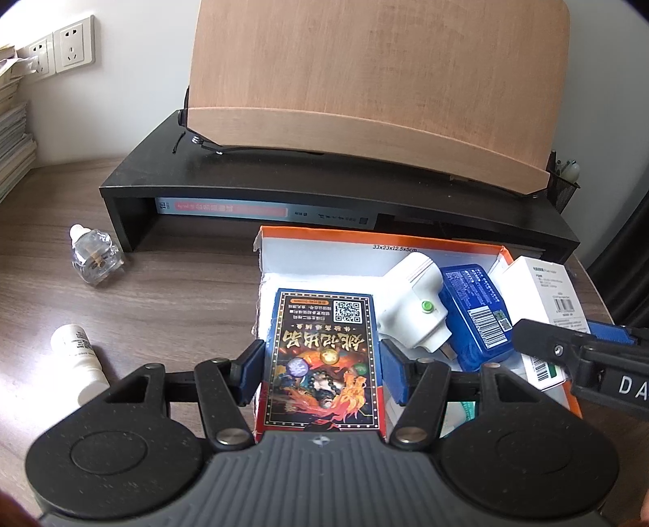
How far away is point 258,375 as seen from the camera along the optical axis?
0.12 m

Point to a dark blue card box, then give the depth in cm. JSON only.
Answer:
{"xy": [325, 349], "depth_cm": 14.3}

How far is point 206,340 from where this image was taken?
208 mm

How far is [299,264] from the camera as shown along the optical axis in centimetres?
24.9

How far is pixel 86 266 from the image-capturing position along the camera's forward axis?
20.5 cm

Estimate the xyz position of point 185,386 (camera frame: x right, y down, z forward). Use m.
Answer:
(-0.046, 0.036, 0.089)

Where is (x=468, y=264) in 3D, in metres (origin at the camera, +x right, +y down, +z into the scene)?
(0.129, -0.012, 0.248)

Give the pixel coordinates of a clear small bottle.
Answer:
(95,260)

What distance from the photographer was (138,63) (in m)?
0.28

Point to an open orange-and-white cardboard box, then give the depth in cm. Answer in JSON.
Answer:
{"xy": [365, 237], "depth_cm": 23.6}

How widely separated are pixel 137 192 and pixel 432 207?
0.24 metres

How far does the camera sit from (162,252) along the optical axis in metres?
0.26

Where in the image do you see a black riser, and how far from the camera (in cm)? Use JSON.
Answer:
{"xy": [325, 195], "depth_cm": 21.8}

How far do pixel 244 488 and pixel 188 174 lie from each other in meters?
0.23

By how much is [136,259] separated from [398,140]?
0.866 ft

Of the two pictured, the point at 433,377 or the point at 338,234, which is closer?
the point at 433,377

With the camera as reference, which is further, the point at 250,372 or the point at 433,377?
the point at 250,372

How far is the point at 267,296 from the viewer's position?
9.42 inches

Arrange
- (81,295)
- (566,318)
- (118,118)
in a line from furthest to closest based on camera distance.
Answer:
(118,118) > (81,295) > (566,318)

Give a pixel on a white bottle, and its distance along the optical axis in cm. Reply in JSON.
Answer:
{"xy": [79, 361], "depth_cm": 14.6}

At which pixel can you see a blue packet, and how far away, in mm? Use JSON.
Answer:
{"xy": [479, 312], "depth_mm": 215}

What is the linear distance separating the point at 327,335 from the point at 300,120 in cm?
17.9

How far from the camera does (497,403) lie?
6.8 cm
